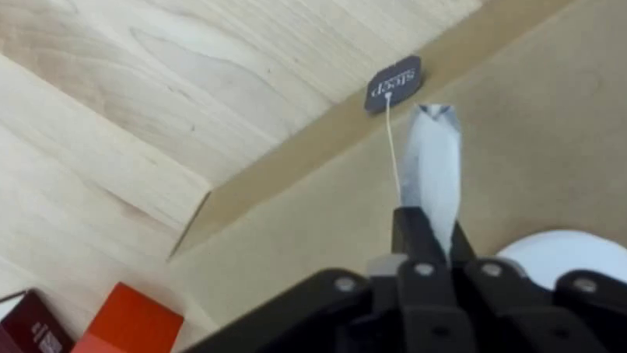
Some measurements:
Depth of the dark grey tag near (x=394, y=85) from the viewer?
26.1 centimetres, roughly.

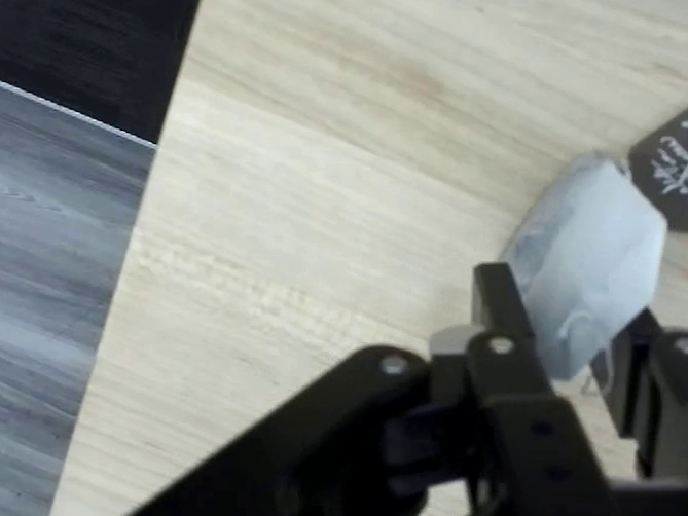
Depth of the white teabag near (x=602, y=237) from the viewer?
14.6 centimetres, roughly.

